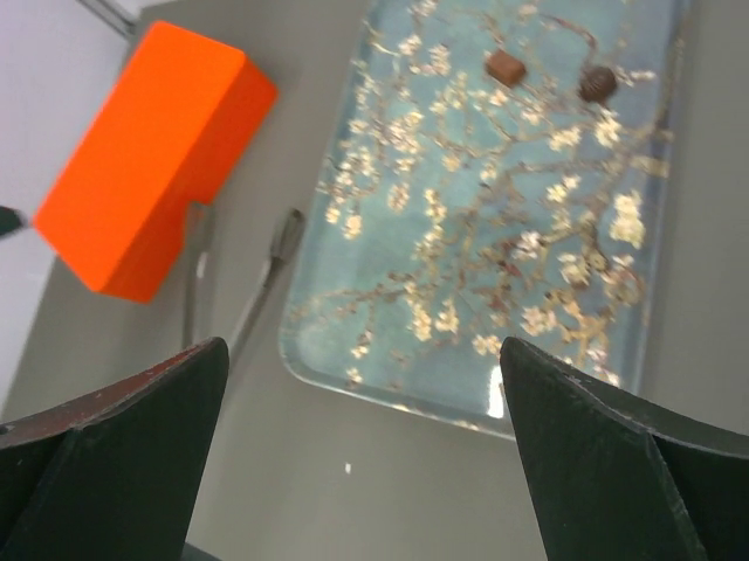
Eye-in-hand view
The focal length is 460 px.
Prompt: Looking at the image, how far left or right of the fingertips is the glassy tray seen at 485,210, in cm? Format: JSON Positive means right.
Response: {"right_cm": 10.3}

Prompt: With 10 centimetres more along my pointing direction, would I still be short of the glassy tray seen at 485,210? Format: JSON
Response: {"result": true}

